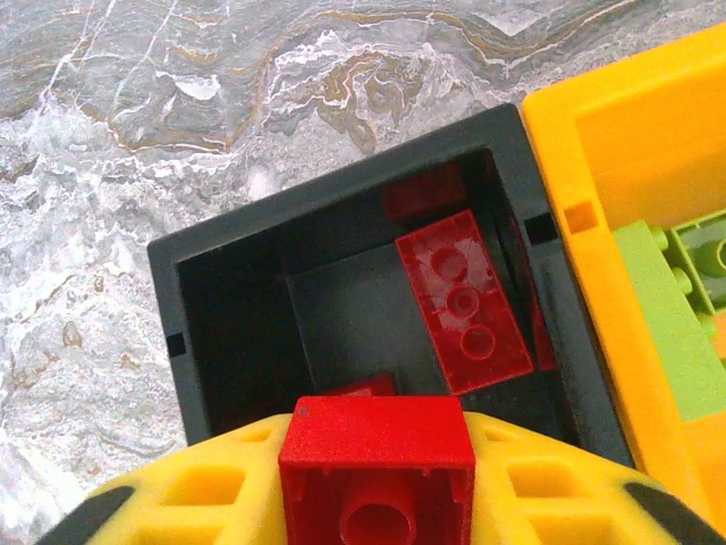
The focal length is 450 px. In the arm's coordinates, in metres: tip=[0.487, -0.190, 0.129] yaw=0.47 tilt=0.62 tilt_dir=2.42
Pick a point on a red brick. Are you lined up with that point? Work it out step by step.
Red brick: at (377, 449)
Going straight down, the gripper lands at: (374, 440)
Gap right in the picture ≈ 0.007 m
Gap up in the picture ≈ 0.004 m
Picture right, in the arm's axes = (cos(yaw), sin(yaw)) = (cos(0.47), sin(0.47)) = (0.892, 0.453)
Picture up, in the arm's axes = (-sin(yaw), cos(yaw)) = (-0.453, 0.892)
Move = gap right × picture right + gap up × picture up = 0.007 × (0.892, 0.453) + 0.004 × (-0.453, 0.892) = (0.004, 0.007) m
Target = tip + move = (0.487, -0.190) + (0.004, 0.007) = (0.491, -0.183) m
Distance to move = √(0.004² + 0.007²) = 0.008 m
Lined up (within 0.02 m)? 0.008 < 0.02, so yes
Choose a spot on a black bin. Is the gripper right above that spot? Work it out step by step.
Black bin: at (216, 329)
Going straight down, the gripper lands at: (374, 440)
Gap right in the picture ≈ -0.066 m
Gap up in the picture ≈ 0.023 m
Picture right, in the arm's axes = (cos(yaw), sin(yaw)) = (cos(0.47), sin(0.47)) = (0.892, 0.453)
Picture up, in the arm's axes = (-sin(yaw), cos(yaw)) = (-0.453, 0.892)
Move = gap right × picture right + gap up × picture up = -0.066 × (0.892, 0.453) + 0.023 × (-0.453, 0.892) = (-0.069, -0.009) m
Target = tip + move = (0.487, -0.190) + (-0.069, -0.009) = (0.418, -0.199) m
Distance to move = √((-0.069)² + (-0.009)²) = 0.070 m
Lined up (within 0.02 m)? 0.070 ≥ 0.02, so no
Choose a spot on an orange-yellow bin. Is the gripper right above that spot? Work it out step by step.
Orange-yellow bin: at (613, 159)
Going straight down, the gripper lands at: (374, 440)
Gap right in the picture ≈ 0.059 m
Gap up in the picture ≈ 0.071 m
Picture right, in the arm's axes = (cos(yaw), sin(yaw)) = (cos(0.47), sin(0.47)) = (0.892, 0.453)
Picture up, in the arm's axes = (-sin(yaw), cos(yaw)) = (-0.453, 0.892)
Move = gap right × picture right + gap up × picture up = 0.059 × (0.892, 0.453) + 0.071 × (-0.453, 0.892) = (0.020, 0.090) m
Target = tip + move = (0.487, -0.190) + (0.020, 0.090) = (0.507, -0.100) m
Distance to move = √(0.020² + 0.090²) = 0.092 m
Lined up (within 0.02 m)? 0.092 ≥ 0.02, so no
